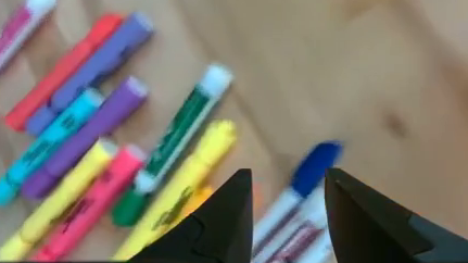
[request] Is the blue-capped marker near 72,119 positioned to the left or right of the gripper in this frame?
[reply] left
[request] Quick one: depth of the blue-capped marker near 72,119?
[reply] 9.9 in
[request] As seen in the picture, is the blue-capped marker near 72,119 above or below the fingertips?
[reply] above
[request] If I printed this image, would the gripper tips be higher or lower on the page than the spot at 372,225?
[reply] higher
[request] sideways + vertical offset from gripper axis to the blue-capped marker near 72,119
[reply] 5.8 in left, 1.0 in down
